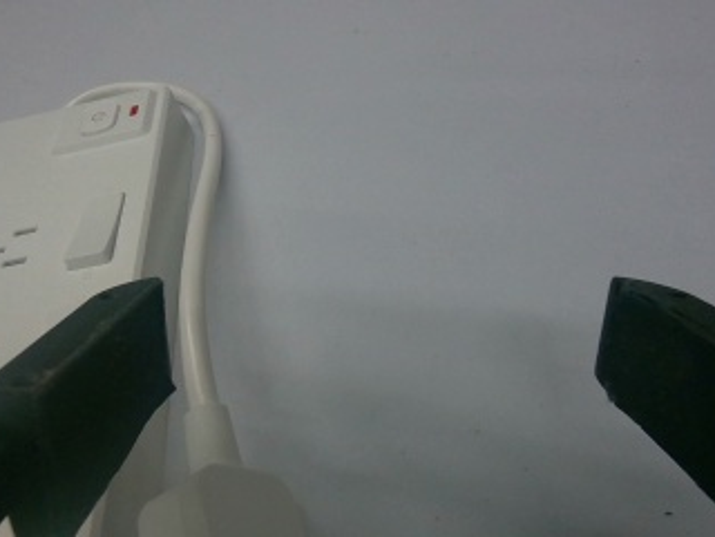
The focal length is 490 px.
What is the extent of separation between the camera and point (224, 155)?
200mm

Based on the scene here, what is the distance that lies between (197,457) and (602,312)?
113 millimetres

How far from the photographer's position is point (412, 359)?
138 millimetres

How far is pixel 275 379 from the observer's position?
0.458 ft

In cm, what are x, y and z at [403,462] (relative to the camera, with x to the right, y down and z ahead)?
(1.1, 4.8, 12.2)

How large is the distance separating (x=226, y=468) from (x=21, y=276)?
3.80 inches

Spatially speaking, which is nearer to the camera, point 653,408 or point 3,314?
point 653,408

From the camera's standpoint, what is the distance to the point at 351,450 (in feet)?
0.41

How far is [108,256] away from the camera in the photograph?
0.14m

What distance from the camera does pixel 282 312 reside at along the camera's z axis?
0.15 meters

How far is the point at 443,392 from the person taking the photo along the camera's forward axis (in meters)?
0.13

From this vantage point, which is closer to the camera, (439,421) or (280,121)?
(439,421)

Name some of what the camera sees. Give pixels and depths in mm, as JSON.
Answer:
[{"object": "strip", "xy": [7, 258], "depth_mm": 148}, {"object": "white plug", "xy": [222, 497], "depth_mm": 92}]

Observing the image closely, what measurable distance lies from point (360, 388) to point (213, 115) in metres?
0.14

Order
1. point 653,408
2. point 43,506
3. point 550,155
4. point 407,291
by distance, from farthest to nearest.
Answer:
point 550,155 > point 407,291 > point 653,408 > point 43,506

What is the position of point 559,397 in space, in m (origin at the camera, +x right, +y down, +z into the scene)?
(0.052, 0.033, 0.127)

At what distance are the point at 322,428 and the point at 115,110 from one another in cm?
14.4

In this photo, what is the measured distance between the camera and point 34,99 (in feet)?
0.83
